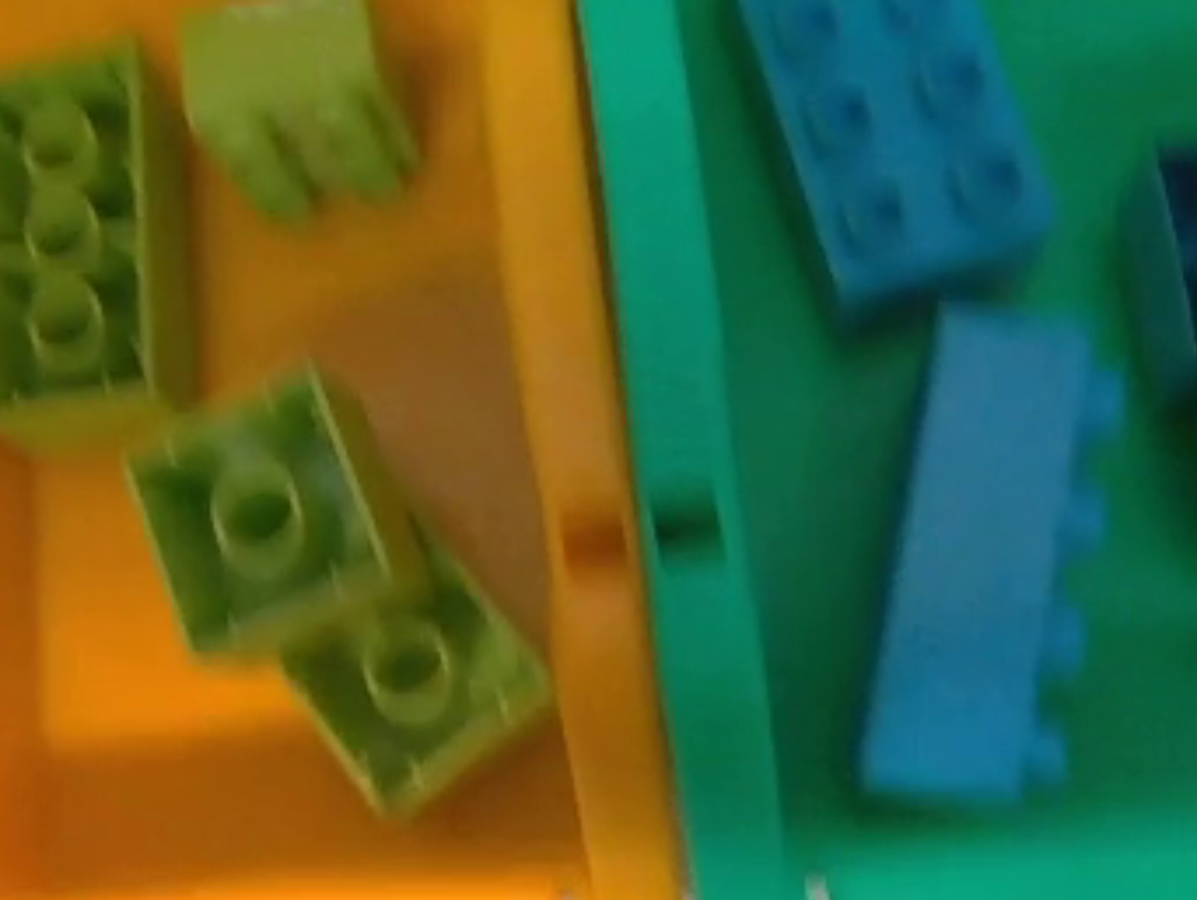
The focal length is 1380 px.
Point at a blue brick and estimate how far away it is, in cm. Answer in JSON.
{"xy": [911, 152], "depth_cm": 19.8}
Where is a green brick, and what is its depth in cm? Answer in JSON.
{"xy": [82, 152], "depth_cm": 22.9}
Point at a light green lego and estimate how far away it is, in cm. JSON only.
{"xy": [292, 82], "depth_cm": 21.4}
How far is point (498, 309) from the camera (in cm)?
23.2
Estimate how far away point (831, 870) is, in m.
0.162
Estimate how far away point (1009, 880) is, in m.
0.160
